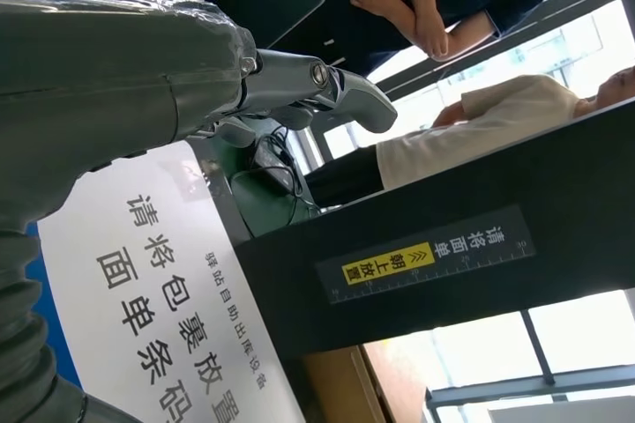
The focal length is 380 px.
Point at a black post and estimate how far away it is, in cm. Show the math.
Position in the image: (471, 255)
Endpoints: (453, 169), (506, 312)
Span in pixels = √((506 - 453)² + (312 - 169)²) = 153 px
Actual span ≈ 13.7 cm
Distance = focal length × actual span / span in pixels = 380 × 13.7 / 153 = 34.0 cm
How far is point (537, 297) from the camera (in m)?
0.33
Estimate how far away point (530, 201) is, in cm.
32.0
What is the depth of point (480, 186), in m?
0.33
